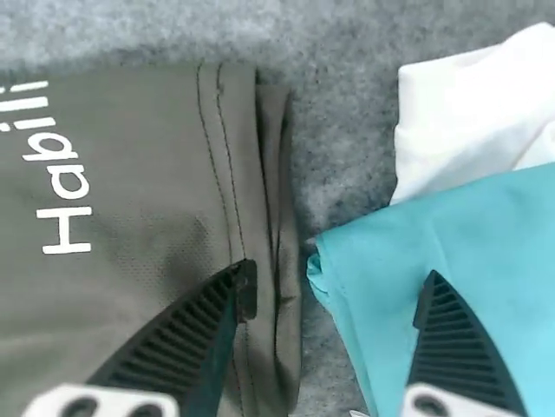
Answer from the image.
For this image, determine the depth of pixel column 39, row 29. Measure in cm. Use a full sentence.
From the viewpoint of this photo, pixel column 39, row 29 is 13.0 cm away.
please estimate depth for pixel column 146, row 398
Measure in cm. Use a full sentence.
Along the camera's viewing axis, pixel column 146, row 398 is 7.3 cm out.
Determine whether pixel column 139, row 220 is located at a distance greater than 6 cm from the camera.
Yes.
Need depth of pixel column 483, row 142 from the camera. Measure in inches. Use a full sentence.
Pixel column 483, row 142 has a depth from the camera of 5.0 in.
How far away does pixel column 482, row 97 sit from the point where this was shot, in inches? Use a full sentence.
From the lens, pixel column 482, row 97 is about 4.8 in away.
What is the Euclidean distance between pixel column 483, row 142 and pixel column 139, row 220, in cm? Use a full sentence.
The estimated distance from pixel column 139, row 220 to pixel column 483, row 142 is 12.3 cm.
